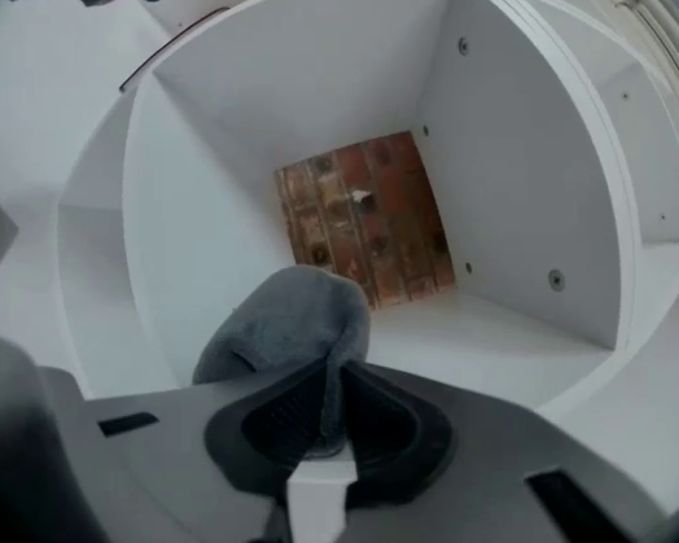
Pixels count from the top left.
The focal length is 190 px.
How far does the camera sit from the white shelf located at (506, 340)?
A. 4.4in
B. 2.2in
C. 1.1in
A. 4.4in

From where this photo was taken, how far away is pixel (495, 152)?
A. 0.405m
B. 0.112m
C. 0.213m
B. 0.112m

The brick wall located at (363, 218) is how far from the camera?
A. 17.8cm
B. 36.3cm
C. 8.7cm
B. 36.3cm

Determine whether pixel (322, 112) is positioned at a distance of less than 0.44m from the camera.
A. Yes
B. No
A. Yes

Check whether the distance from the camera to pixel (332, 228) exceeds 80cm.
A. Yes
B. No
B. No

